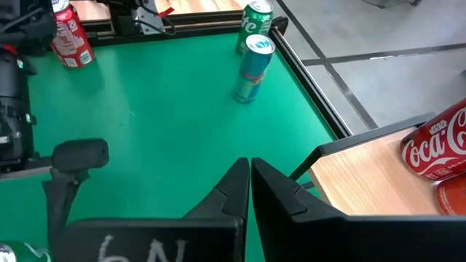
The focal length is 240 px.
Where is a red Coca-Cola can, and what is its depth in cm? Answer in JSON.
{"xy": [71, 48], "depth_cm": 43.9}
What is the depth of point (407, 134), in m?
0.331
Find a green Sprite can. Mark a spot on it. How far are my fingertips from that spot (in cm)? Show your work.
Where the fingertips would meet: pixel (254, 169), depth ≈ 10.9 cm
Green Sprite can: pixel (258, 14), depth ≈ 49.2 cm
Forward = object depth - fingertip depth = 49.2 - 10.9 = 38.3 cm
Right of the fingertips ≈ 4.5 cm
Down from the fingertips ≈ -25.7 cm
Total distance = √(forward² + right² + down²) = √(38.3² + 4.5² + (-25.7)²) = 46.3 cm
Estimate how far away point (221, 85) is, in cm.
52.4
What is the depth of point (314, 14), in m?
2.359
